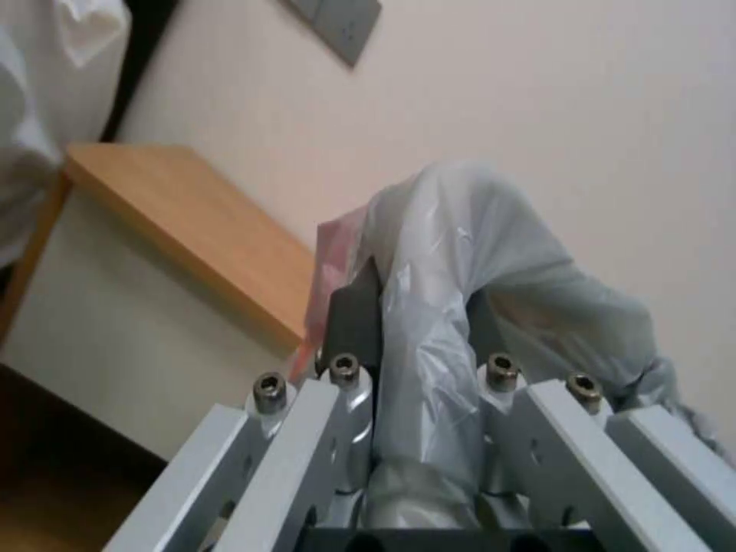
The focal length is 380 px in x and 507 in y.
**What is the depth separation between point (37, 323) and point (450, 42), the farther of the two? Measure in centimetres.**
32.6

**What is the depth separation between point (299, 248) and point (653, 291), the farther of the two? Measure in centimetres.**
16.6

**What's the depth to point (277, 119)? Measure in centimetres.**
63.5

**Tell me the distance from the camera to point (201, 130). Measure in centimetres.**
62.0

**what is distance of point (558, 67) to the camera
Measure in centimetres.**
68.8

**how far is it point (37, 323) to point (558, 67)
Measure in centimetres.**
80.2

